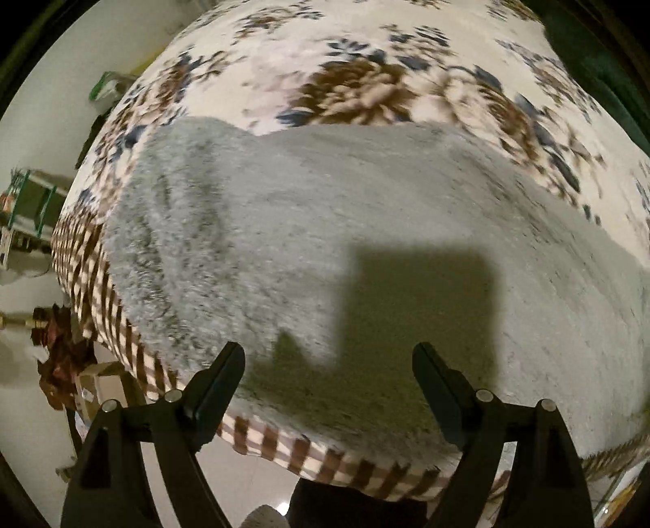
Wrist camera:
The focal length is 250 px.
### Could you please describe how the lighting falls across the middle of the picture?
The light casts a dark, soft-edged shadow over the grey fabric.

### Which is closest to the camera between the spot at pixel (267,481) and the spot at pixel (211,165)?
the spot at pixel (211,165)

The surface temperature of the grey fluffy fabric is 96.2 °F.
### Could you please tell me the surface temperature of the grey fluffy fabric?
The surface temperature of the grey fluffy fabric is 96.2 °F.

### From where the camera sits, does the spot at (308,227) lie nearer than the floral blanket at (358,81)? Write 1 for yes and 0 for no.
1

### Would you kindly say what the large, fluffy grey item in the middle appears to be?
A fluffy blanket or throw

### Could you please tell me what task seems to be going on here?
Handling or arranging bedding

